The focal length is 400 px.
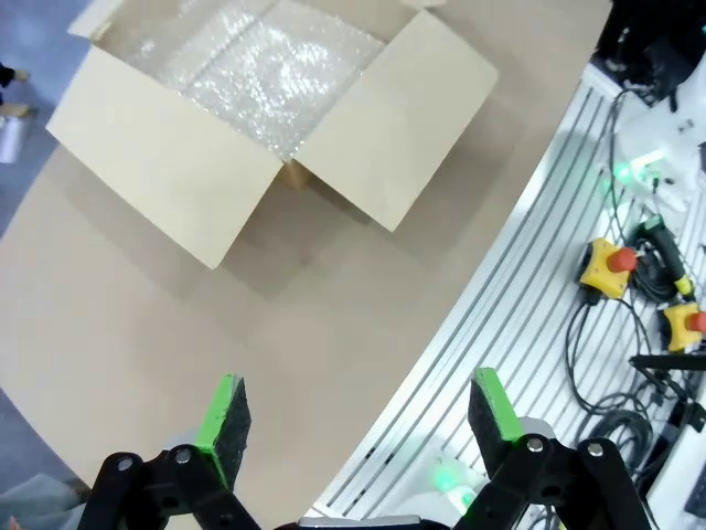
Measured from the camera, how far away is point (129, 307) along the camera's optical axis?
44.2 cm

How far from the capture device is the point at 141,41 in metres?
0.478

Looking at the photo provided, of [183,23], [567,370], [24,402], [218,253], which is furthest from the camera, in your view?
[567,370]

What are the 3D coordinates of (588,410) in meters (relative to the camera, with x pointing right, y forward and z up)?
(0.403, 0.574, -0.238)

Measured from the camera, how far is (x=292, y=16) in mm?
494

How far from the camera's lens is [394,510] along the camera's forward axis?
53.7cm

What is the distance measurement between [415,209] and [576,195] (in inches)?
14.92

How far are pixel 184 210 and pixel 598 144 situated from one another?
2.417 ft

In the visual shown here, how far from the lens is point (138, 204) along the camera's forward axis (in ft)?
1.246

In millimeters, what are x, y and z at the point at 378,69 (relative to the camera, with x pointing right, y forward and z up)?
(27, 374, 206)

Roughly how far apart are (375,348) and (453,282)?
0.119 m

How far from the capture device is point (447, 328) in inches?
23.37

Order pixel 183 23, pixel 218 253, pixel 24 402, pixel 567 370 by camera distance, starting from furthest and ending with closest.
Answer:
pixel 567 370 → pixel 183 23 → pixel 24 402 → pixel 218 253

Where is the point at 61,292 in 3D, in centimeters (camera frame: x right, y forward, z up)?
(-39.1, 44.0, -2.8)

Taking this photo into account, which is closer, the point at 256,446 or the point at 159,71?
the point at 256,446

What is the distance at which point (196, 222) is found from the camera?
0.376 meters

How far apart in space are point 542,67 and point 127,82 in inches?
22.41

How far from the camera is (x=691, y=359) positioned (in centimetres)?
42.5

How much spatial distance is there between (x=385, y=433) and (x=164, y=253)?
39.8 centimetres

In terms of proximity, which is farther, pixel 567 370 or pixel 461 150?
pixel 567 370

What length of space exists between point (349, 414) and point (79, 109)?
49.1 centimetres

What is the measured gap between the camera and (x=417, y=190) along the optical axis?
15.10 inches

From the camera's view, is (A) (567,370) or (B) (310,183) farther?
(A) (567,370)
